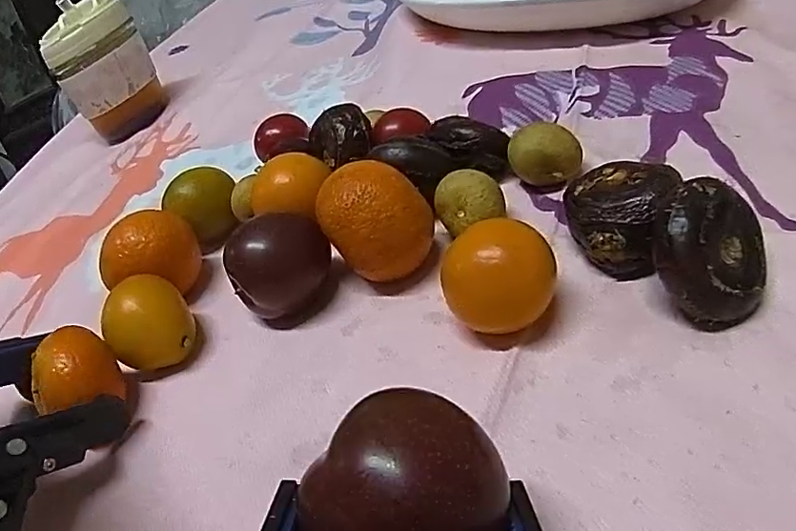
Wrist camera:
the orange fruit at x=497, y=265 width estimate (cm):
3
nearest to cam (the cream lid at x=90, y=20|the orange fruit at x=497, y=265):
orange fruit
